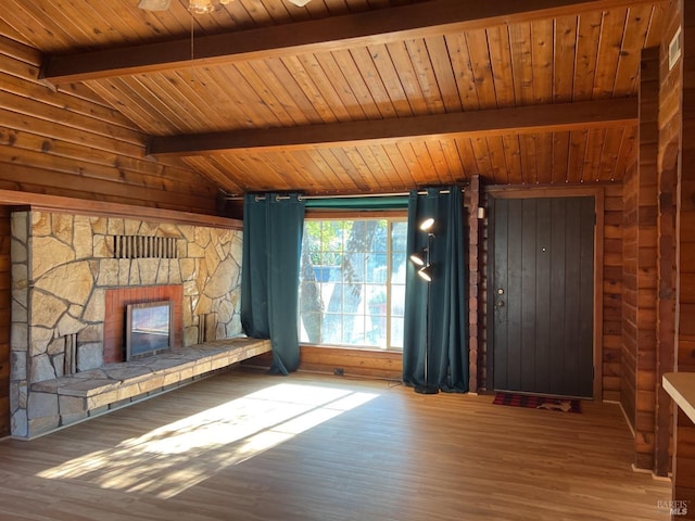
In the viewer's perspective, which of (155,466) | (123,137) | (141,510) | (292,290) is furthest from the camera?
(292,290)

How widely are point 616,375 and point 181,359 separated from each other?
167 inches

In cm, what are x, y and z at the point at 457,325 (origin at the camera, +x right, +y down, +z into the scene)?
(117, 69, 541)

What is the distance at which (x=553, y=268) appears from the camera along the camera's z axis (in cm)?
525

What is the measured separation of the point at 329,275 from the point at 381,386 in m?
1.49

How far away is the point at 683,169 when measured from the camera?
2.29m

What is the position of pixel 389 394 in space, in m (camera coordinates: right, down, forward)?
(0.43, 1.39, 5.24)

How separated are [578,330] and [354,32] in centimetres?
374

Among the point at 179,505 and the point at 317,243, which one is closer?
the point at 179,505

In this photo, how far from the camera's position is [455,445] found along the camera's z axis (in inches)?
151

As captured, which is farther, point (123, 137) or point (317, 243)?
point (317, 243)

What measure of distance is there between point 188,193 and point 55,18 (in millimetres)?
2468

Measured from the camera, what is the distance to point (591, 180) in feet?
16.7

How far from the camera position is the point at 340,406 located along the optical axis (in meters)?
4.80

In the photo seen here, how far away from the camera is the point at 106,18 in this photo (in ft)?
11.4

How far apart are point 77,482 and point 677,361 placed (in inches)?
135

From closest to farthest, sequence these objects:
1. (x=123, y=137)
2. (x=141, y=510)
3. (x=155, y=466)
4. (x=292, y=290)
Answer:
(x=141, y=510) < (x=155, y=466) < (x=123, y=137) < (x=292, y=290)

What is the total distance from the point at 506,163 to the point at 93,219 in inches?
151

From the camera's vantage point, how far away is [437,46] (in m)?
3.43

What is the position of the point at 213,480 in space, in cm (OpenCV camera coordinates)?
(-84, 138, 320)

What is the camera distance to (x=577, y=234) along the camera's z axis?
5188 millimetres

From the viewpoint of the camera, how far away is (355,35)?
10.3 feet
